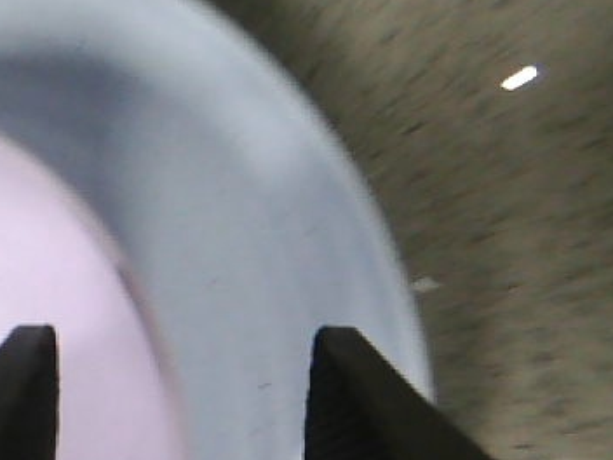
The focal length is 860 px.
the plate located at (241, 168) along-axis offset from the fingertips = 8 centimeters
